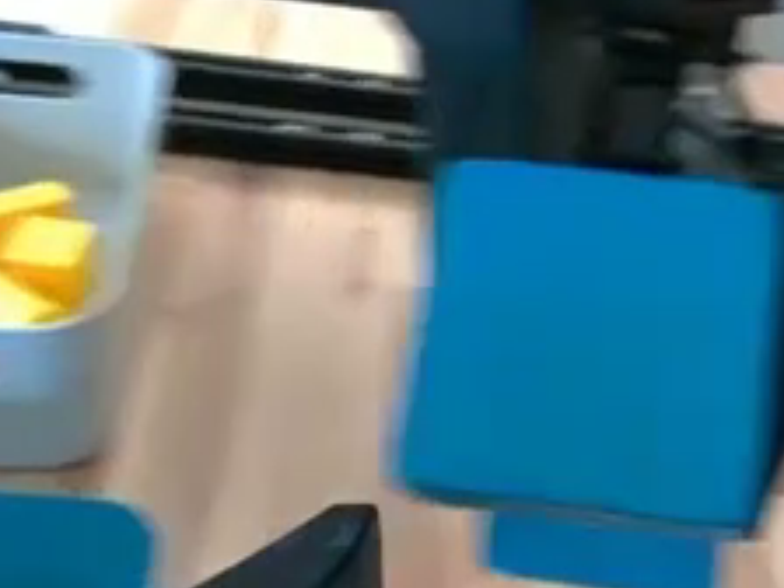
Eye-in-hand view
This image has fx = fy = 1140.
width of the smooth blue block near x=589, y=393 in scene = 1.6 inches
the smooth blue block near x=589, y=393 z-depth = 5.3 inches
